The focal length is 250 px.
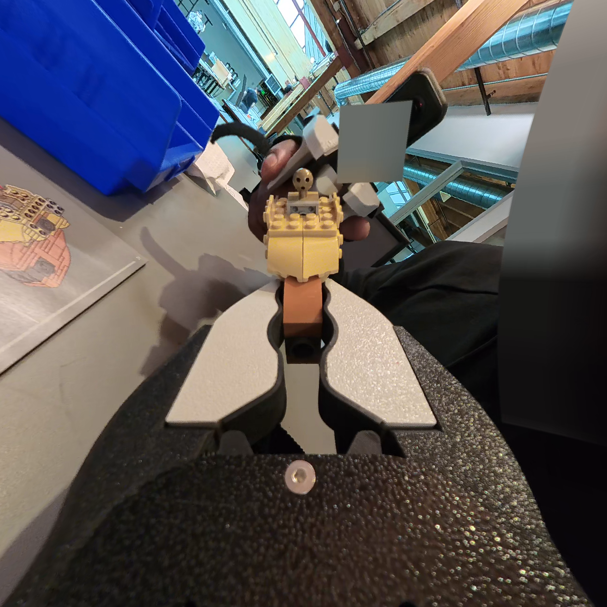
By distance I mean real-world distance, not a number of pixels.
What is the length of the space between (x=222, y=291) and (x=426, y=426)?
0.237 m

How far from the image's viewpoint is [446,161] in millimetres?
3023

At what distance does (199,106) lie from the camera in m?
0.335

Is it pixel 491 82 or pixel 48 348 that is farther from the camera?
pixel 491 82

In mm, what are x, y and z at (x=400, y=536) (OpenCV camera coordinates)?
(16, 38, 42)

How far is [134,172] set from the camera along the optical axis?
0.201m

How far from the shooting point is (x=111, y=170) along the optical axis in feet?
0.655

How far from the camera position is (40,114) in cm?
17.6

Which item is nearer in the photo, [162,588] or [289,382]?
[162,588]

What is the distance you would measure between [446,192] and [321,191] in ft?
14.187

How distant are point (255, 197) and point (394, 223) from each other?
3.186m

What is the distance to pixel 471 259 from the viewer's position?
344 mm

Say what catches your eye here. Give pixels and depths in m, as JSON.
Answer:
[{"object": "tan lego assembly", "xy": [302, 243], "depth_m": 0.115}, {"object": "brown brick", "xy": [302, 308], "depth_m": 0.104}]

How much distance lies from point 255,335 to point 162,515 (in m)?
0.052

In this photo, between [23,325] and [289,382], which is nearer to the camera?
[23,325]

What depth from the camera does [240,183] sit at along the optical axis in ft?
2.348

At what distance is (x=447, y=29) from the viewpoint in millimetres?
1337

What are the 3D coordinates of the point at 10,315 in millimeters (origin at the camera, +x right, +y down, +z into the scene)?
(-126, 5, 109)
